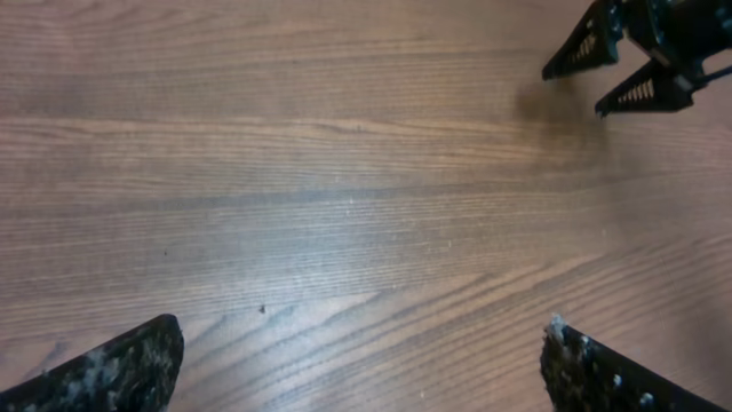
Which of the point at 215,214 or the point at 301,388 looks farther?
the point at 215,214

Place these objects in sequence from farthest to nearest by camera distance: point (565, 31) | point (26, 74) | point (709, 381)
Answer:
point (565, 31) > point (709, 381) > point (26, 74)

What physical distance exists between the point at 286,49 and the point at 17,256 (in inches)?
10.52

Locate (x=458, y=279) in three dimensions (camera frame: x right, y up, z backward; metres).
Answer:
(0.080, -0.064, -0.325)

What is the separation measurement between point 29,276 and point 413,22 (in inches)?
16.82

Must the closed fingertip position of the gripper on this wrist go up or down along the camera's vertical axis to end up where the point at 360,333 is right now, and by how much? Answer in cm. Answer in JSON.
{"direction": "down", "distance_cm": 6.2}

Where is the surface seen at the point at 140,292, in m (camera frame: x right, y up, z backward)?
(-0.152, -0.057, -0.247)

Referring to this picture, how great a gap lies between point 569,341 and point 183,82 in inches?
13.22

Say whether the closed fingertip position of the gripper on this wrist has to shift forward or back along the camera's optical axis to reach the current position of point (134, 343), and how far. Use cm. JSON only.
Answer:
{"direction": "back", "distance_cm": 1.9}

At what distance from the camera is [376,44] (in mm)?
405

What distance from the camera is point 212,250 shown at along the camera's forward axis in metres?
0.271

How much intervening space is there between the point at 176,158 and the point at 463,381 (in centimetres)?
28.5

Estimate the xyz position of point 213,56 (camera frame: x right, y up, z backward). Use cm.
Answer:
(-13.9, 13.6, -33.3)

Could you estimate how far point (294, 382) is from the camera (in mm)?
255

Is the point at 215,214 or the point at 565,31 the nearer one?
the point at 215,214

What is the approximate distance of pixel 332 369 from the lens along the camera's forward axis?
26.6 cm

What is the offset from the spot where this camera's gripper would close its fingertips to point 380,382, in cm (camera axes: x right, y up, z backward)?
(1.1, -9.6, -17.7)

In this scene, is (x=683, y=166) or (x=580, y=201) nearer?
(x=580, y=201)

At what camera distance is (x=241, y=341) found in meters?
0.255

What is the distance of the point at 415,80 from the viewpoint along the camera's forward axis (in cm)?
40.1

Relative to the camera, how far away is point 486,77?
17.37 inches

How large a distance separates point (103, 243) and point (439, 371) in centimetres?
26.1

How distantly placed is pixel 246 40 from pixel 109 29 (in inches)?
4.40

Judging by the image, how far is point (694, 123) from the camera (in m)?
0.552

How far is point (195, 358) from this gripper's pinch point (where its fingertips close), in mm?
196

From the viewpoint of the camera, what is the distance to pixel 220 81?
32.6 centimetres

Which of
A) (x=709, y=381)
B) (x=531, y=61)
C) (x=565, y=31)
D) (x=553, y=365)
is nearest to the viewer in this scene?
(x=553, y=365)
